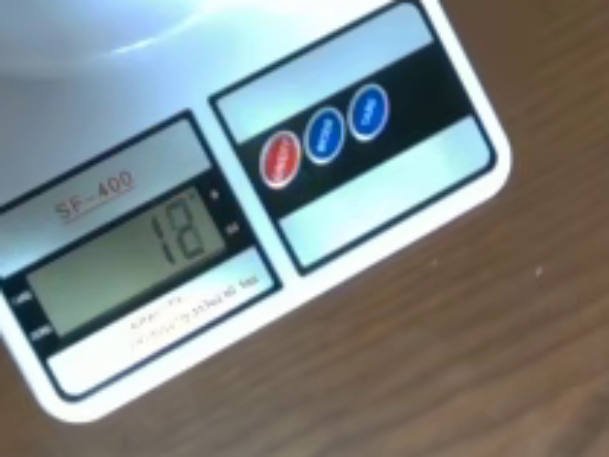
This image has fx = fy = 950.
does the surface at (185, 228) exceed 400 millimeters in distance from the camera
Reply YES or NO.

NO

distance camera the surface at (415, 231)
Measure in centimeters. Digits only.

27.5

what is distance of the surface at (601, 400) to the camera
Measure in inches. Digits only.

11.6

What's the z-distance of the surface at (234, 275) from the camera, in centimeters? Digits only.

25.9

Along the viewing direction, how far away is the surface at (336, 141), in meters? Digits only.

0.269

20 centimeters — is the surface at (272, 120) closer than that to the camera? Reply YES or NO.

NO

